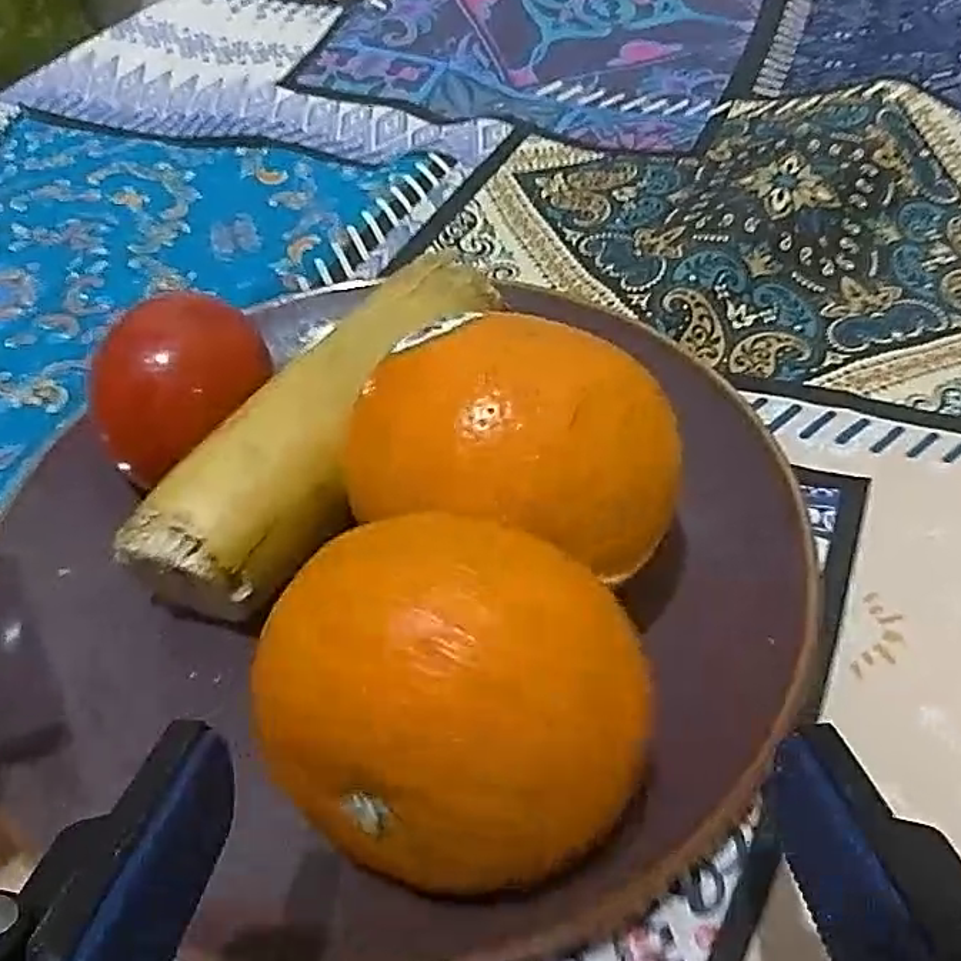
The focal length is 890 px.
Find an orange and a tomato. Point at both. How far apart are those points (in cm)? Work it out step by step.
Orange: pixel (447, 678), depth ~ 11.8 cm
Tomato: pixel (177, 361), depth ~ 19.7 cm
Difference in the image plane ~ 9.0 cm
Depth difference = 19.7 - 11.8 = 7.9 cm
Distance = sqrt(difference in the image plane**2 + depth difference**2) = sqrt(9.0**2 + 7.9**2) = 12.0 cm
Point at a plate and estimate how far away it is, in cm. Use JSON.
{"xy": [82, 666], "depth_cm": 18.7}
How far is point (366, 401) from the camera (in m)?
0.165
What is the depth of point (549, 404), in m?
0.156
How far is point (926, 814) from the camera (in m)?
0.156
